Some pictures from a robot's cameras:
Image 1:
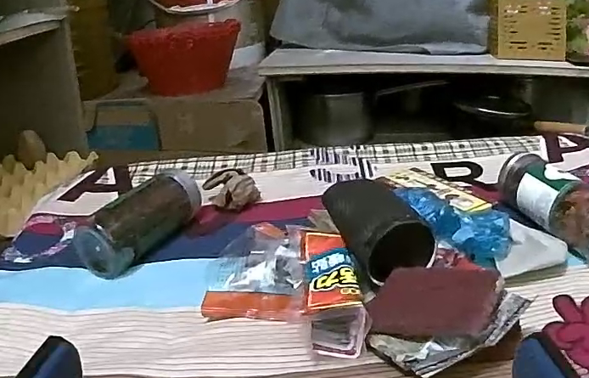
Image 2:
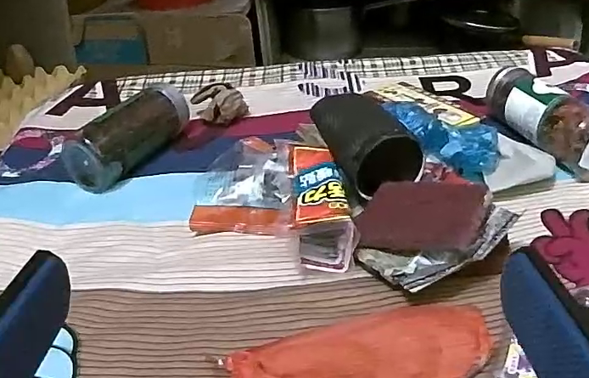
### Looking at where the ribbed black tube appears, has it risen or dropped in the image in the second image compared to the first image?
risen

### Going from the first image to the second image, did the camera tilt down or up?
down

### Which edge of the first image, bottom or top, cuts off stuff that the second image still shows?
bottom

